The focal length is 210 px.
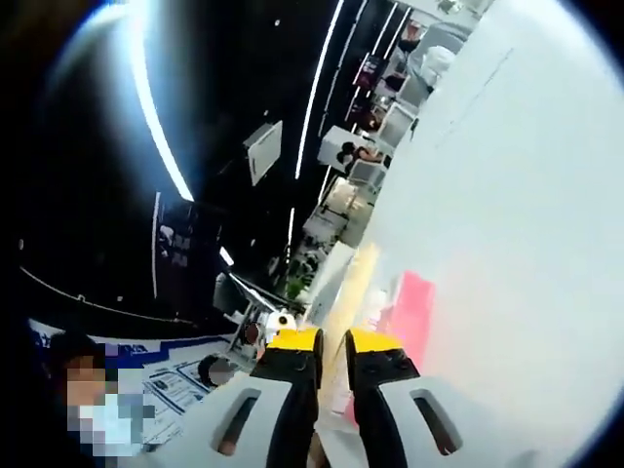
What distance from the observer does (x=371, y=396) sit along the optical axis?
0.183 feet

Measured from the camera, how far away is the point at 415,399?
0.172 feet

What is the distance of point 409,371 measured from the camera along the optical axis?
0.213 feet

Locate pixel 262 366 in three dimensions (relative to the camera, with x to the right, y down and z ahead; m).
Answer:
(-0.029, 0.052, 0.071)

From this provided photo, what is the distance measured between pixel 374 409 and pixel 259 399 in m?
0.04

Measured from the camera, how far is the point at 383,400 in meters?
0.05

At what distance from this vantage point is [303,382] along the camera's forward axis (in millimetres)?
64

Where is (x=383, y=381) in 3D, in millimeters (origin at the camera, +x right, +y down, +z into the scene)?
(19, 52, 62)

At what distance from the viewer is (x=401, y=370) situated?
66 mm

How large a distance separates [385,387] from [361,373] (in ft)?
0.04

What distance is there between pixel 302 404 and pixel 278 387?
0.034 feet

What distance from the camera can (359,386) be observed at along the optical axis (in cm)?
6.2

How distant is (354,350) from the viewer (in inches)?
3.32

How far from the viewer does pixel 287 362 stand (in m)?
0.08

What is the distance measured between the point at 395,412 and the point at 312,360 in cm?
4.4

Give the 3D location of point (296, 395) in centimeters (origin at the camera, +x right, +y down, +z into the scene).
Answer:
(-1.3, 5.5, 5.8)
